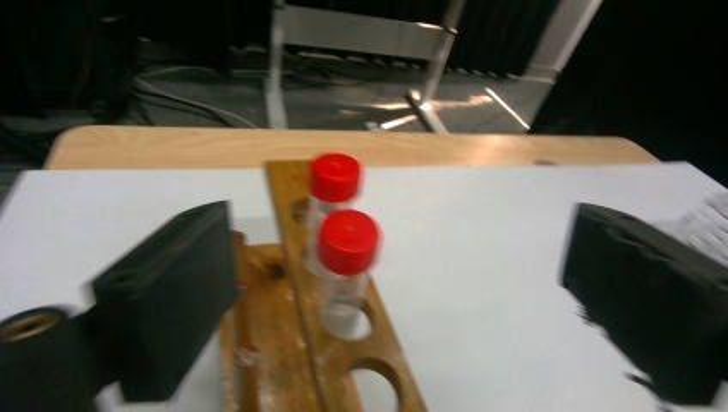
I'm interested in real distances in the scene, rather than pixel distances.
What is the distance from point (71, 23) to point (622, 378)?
4.662 ft

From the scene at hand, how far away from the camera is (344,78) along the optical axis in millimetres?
1948

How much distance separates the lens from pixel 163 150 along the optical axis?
0.359 metres

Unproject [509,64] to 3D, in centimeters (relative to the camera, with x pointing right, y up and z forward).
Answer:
(93.3, 91.8, 238.9)

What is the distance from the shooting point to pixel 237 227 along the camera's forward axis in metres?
0.284

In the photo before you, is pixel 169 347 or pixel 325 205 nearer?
pixel 169 347

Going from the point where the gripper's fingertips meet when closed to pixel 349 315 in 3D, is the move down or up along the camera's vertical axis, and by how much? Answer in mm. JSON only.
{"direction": "down", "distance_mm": 33}

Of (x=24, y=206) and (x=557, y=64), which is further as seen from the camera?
(x=557, y=64)

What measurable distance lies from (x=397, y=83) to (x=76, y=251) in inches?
77.69

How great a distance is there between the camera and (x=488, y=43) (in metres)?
2.248

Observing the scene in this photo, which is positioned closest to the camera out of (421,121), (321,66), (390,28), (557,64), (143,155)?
(143,155)

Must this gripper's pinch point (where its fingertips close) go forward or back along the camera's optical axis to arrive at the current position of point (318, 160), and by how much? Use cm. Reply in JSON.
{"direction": "forward", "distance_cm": 3.1}

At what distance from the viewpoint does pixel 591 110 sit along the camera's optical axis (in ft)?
4.569

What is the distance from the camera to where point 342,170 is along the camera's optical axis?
0.141 metres

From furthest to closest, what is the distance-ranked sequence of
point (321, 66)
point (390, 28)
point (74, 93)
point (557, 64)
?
point (557, 64) → point (321, 66) → point (390, 28) → point (74, 93)

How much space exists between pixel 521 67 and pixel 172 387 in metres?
2.754

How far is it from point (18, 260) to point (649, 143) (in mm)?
1516

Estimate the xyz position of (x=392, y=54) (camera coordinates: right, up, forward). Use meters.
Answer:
(0.128, 0.695, 1.693)

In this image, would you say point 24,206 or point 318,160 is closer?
point 318,160

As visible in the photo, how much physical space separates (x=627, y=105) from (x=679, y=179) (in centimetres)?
95.7

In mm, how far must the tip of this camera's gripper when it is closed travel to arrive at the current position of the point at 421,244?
203

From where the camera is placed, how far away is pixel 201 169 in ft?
1.155

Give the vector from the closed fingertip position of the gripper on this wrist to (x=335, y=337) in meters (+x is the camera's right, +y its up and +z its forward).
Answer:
(-0.020, -0.043, 0.030)

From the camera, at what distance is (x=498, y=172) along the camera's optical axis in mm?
422

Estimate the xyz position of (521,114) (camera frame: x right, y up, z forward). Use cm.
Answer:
(88.4, 52.2, 209.2)

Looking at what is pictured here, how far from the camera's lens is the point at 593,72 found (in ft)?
4.353

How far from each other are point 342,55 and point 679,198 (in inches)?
76.02
